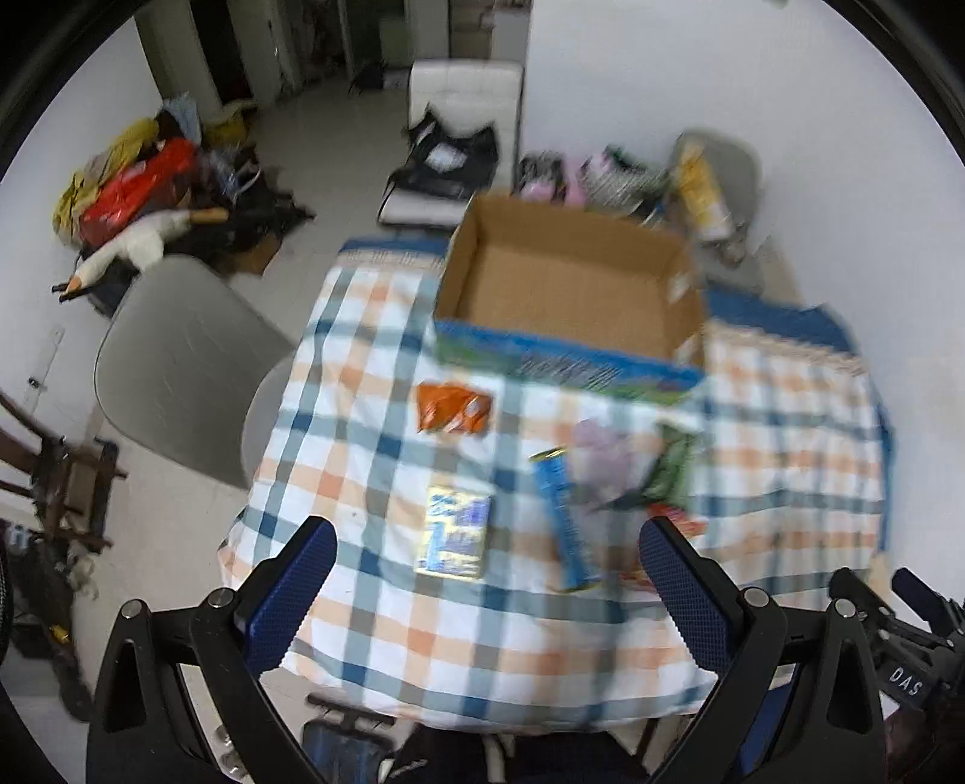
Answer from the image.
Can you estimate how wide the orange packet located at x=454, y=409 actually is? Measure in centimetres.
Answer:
5.9cm.
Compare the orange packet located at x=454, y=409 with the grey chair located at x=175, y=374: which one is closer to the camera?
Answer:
The orange packet.
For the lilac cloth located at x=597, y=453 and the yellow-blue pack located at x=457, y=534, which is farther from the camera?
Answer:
The lilac cloth.
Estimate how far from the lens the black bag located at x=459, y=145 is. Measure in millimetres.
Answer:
1022mm.
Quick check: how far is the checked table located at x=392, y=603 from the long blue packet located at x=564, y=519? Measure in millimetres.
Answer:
210mm.
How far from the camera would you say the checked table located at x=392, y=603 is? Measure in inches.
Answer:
13.7in.
